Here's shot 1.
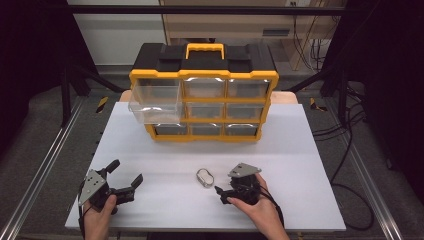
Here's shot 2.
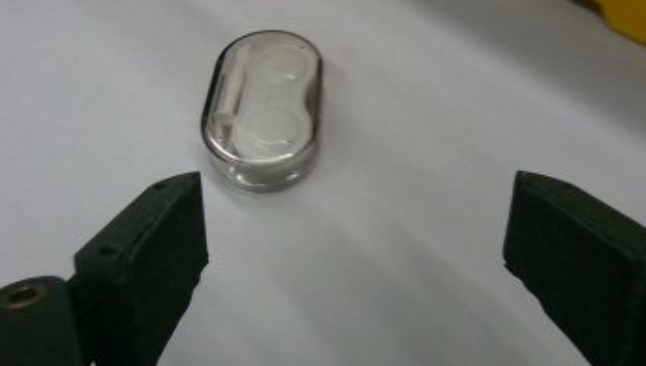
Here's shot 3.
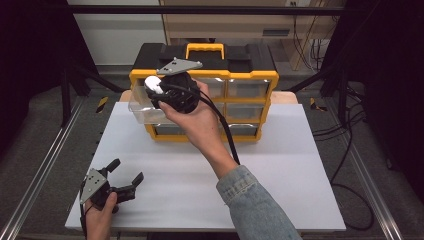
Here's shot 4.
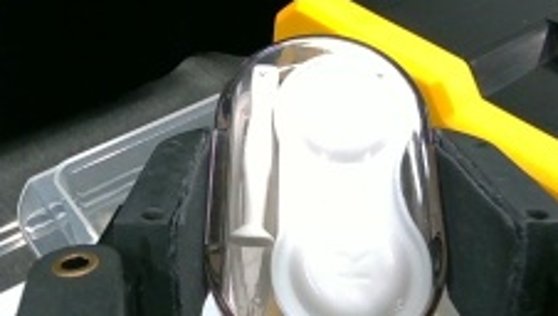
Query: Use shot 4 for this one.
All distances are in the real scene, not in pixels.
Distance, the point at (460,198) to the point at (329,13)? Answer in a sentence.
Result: It comes to 10.4 centimetres.
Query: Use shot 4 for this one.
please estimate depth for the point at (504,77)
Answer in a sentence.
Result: It's roughly 16.1 centimetres from the lens.
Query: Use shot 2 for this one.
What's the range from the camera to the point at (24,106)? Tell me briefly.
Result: About 16.0 centimetres.
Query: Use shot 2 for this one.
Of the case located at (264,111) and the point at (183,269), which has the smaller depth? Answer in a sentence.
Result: That's the point at (183,269).
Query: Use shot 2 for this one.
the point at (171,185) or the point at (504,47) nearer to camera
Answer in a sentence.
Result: The point at (171,185) is nearer the lens.
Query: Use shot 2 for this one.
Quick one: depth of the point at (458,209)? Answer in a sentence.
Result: The camera is 13.8 centimetres from the point at (458,209).
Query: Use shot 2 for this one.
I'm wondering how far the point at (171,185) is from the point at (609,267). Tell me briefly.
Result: Roughly 8.1 centimetres in a straight line.
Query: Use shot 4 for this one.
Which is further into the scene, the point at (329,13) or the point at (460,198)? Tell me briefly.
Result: the point at (329,13)
